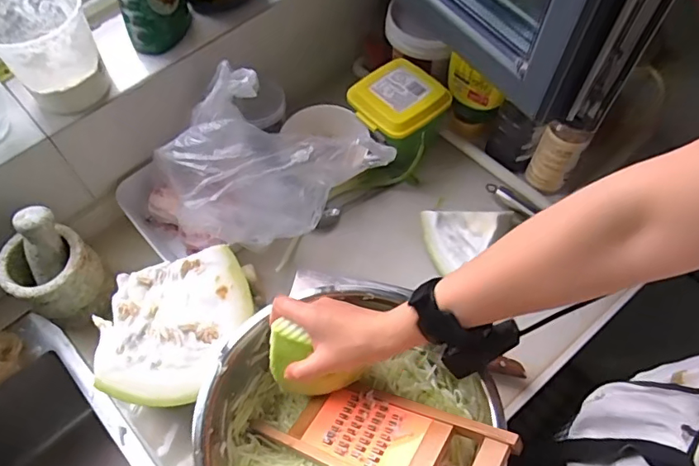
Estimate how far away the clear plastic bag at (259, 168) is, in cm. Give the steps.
Opposite edges: (160, 207), (393, 151)
Real size ≈ 29.1 cm
Apparent size = √((393 − 160)² + (207 − 151)²) = 240 px
Focal length ≈ 510 px
Distance = focal length × real size ÷ apparent size = 510 × 29.1 ÷ 240 = 61.8 cm
